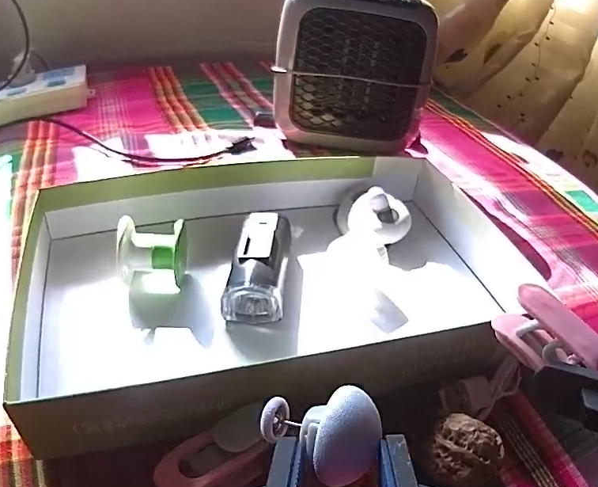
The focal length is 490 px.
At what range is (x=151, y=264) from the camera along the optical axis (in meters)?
0.219

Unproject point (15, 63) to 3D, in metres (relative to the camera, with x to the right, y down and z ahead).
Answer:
(-0.291, -0.196, 0.419)

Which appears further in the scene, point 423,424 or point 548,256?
point 548,256

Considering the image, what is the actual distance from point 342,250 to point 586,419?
0.473ft

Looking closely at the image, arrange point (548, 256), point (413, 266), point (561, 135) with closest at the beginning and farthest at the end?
point (413, 266) < point (548, 256) < point (561, 135)

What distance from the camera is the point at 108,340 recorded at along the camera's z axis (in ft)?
0.670

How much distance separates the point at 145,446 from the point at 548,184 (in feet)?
1.306

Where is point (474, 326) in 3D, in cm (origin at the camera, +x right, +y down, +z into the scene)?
(7.1, 3.2, 18.5)

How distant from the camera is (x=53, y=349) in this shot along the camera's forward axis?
19.6 centimetres

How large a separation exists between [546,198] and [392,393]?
0.897ft

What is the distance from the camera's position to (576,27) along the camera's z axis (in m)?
0.654

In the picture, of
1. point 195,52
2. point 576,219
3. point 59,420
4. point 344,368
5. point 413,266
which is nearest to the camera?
point 59,420

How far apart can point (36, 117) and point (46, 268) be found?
25.2 centimetres

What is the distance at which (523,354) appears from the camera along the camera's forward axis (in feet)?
0.508

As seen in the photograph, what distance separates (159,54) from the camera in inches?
23.50

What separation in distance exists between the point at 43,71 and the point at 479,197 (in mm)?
476

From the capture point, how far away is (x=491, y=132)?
0.495 meters

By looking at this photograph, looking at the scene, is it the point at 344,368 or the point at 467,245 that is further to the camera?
the point at 467,245

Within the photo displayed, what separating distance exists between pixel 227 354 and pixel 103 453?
0.069m

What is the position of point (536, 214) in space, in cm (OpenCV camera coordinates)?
(18.7, -2.9, 35.5)

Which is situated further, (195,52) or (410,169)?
(195,52)

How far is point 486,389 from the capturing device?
0.187 m

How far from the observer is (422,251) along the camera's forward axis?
28.3 cm
